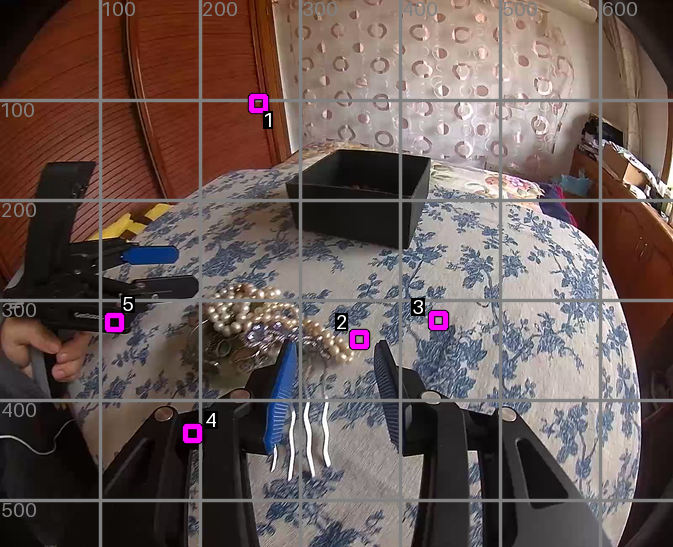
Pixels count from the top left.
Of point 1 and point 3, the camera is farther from point 1.
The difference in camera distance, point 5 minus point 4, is 2 in.
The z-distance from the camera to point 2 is 7 in.
